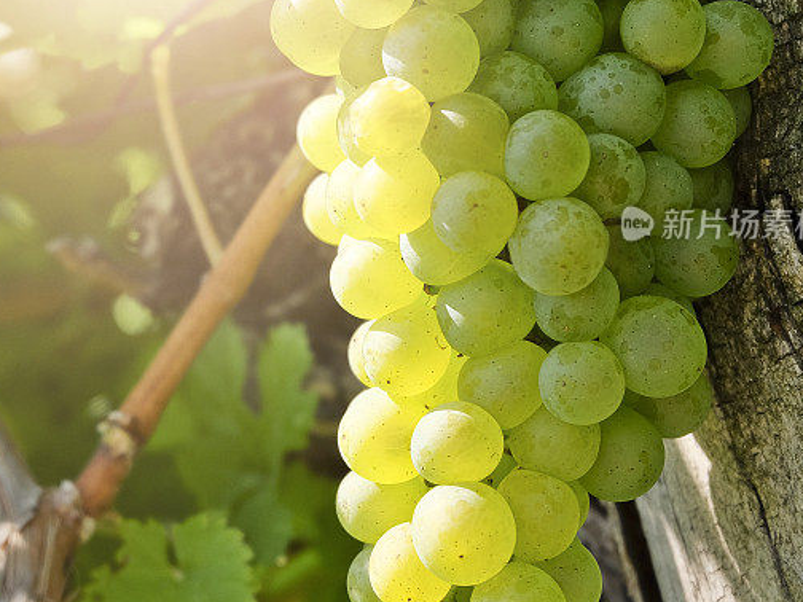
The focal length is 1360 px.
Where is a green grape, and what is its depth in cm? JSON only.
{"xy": [657, 346], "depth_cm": 24.2}
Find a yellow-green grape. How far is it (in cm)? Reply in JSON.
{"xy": [464, 532], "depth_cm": 23.5}
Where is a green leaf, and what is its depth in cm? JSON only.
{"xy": [169, 599], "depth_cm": 38.8}
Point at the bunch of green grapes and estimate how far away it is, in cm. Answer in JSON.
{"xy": [505, 204], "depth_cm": 24.2}
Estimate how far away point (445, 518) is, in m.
0.237
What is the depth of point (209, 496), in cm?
44.9
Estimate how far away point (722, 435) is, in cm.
28.2
